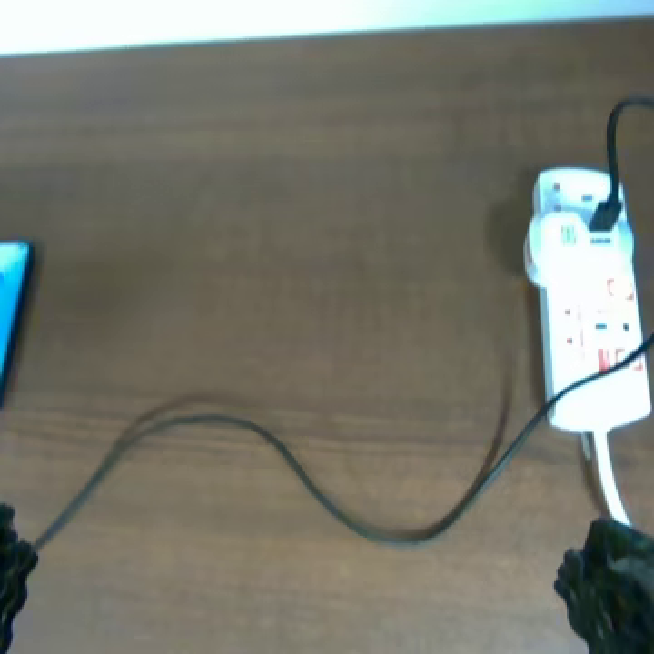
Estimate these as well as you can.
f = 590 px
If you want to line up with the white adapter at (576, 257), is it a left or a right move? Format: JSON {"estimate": "right"}
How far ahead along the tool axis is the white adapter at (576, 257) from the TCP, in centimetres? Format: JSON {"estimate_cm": 32.5}
